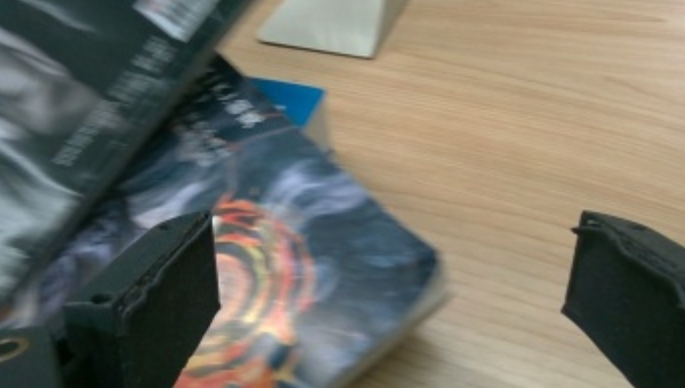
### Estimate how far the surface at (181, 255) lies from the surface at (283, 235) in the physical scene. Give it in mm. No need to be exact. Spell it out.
Sixty-one millimetres

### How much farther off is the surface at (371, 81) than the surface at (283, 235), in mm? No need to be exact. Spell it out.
One hundred thirteen millimetres

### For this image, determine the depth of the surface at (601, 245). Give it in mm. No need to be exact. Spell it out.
Eighty-one millimetres

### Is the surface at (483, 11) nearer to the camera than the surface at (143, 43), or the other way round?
The surface at (143, 43)

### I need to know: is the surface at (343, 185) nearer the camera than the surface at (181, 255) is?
No

